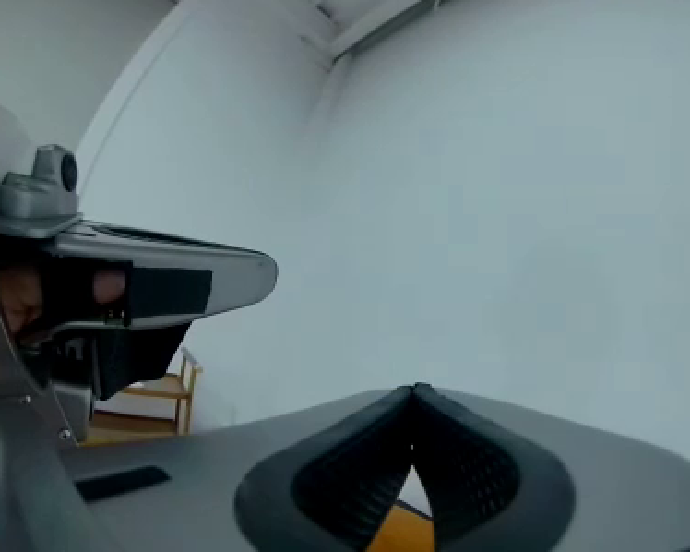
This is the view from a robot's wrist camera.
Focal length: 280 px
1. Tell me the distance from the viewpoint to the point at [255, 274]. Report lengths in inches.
5.6 in
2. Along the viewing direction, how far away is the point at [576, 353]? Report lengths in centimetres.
38.6 cm
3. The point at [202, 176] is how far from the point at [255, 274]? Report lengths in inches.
53.6 in
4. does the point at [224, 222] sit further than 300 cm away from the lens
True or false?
false
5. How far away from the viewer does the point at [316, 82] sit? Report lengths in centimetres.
154.4 cm
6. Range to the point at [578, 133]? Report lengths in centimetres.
44.5 cm
